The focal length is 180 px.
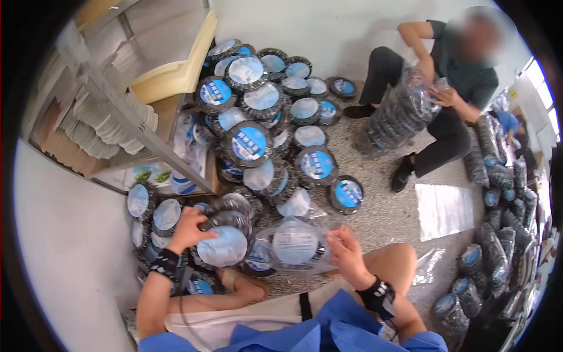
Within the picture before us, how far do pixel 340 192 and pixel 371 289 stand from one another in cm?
56.6

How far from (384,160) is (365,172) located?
7.30 inches

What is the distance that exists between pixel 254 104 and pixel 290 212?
1.634 ft

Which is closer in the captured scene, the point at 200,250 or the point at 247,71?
the point at 200,250

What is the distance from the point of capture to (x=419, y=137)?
3.467 ft

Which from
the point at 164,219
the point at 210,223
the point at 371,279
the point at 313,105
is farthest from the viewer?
the point at 313,105

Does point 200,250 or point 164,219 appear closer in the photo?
point 200,250

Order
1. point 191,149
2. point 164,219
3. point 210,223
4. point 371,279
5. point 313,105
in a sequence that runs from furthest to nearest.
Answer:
1. point 313,105
2. point 191,149
3. point 164,219
4. point 210,223
5. point 371,279

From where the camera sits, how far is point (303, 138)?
88.9 centimetres

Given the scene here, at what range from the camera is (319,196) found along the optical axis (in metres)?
0.90

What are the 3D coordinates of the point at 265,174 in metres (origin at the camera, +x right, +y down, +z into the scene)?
(-0.097, -0.047, 0.732)

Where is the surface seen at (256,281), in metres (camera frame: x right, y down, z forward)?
(-0.145, 0.418, 0.709)

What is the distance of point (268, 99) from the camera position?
715 millimetres

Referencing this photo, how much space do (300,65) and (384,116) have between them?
2.059 ft

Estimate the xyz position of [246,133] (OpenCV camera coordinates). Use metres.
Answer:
(-0.173, -0.211, 0.679)

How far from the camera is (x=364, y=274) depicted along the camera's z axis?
32.4 cm

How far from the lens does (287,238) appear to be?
586 mm

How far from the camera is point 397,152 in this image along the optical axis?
3.325 feet

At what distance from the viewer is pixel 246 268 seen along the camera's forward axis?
73.8 cm

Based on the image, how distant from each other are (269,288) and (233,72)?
38.59 inches

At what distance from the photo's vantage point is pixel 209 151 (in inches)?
31.11

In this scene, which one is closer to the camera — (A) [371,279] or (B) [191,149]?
(A) [371,279]

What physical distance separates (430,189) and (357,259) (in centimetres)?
105.4
